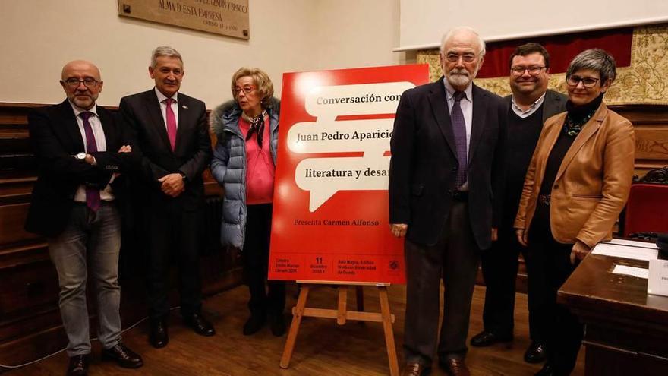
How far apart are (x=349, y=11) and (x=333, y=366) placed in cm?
315

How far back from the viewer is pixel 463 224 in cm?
188

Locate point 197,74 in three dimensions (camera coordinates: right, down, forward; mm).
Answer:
(-996, -832, 3172)

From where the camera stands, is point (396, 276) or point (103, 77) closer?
point (396, 276)

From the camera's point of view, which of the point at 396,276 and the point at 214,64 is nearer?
the point at 396,276

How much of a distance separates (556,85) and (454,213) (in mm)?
1861

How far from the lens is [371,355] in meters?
2.31

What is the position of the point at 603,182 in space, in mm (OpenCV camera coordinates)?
(1059, -21, 1708)

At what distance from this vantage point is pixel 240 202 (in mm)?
2400

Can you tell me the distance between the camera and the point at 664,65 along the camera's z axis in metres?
2.78

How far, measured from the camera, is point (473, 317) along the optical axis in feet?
9.11

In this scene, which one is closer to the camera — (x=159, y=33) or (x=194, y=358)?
(x=194, y=358)

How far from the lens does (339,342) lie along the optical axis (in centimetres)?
246

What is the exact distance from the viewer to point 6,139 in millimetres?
2113

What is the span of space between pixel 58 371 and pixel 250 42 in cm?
264

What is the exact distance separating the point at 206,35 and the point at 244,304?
1.98m

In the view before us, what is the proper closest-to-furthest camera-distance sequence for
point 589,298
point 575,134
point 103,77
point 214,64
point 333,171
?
point 589,298
point 575,134
point 333,171
point 103,77
point 214,64

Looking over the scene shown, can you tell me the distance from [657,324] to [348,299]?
2302mm

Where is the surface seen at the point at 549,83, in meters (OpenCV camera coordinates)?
(1.55, -0.76, 3.13)

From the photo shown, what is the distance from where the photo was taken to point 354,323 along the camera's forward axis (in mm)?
2725

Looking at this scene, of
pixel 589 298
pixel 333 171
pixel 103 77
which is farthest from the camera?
pixel 103 77

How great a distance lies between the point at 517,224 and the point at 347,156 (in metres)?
0.87

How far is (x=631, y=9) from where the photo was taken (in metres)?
2.80
